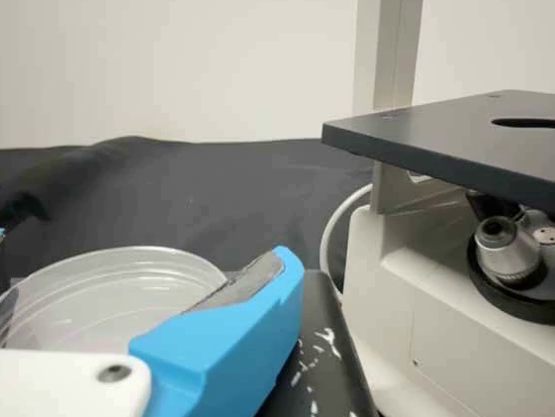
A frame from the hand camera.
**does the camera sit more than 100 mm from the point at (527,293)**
Yes

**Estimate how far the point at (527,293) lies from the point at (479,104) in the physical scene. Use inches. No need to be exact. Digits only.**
5

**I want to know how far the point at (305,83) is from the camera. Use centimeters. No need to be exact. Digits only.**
110

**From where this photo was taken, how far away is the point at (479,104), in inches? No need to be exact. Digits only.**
12

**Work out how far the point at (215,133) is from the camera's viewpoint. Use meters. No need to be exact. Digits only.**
1.17

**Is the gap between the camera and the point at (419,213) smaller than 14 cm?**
No

